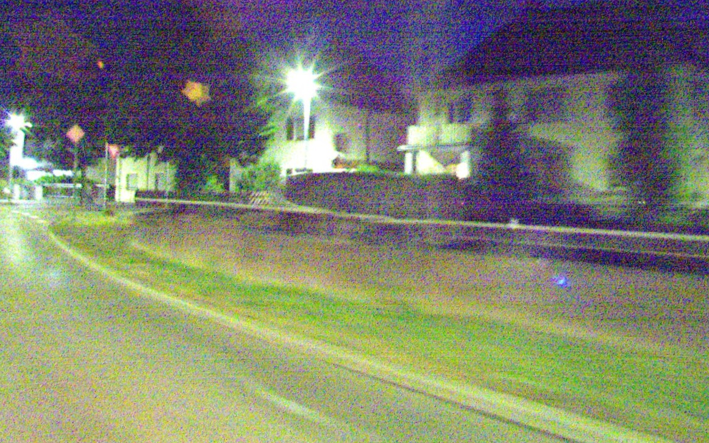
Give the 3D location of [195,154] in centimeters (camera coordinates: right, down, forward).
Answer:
(-507, -212, 2004)

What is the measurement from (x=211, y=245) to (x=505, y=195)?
15.3 m

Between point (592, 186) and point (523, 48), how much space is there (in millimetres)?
7860

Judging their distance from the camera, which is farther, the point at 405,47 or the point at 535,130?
the point at 535,130

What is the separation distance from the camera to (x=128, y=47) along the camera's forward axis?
2060cm

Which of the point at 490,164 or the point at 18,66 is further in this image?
the point at 18,66

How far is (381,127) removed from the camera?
36.6 meters

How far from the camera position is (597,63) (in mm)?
23393

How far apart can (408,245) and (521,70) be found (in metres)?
21.4

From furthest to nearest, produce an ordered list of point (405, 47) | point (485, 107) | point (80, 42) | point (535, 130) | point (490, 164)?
1. point (80, 42)
2. point (485, 107)
3. point (535, 130)
4. point (490, 164)
5. point (405, 47)

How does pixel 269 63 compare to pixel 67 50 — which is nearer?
pixel 269 63

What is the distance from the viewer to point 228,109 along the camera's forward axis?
64.5 feet

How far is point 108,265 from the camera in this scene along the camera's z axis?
10749mm

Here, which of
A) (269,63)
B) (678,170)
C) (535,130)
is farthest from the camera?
(535,130)

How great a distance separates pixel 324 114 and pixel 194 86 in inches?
581

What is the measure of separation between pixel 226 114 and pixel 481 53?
14.4m

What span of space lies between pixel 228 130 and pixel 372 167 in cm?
1457

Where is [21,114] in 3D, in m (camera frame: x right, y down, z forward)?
(-18.01, -5.75, 34.67)

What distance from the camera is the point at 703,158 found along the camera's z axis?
12511mm

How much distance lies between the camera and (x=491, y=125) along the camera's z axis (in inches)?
924

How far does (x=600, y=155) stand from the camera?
2286cm

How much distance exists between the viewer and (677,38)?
12.1 meters

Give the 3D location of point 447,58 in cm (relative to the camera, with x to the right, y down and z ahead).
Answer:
(105, -178, 667)
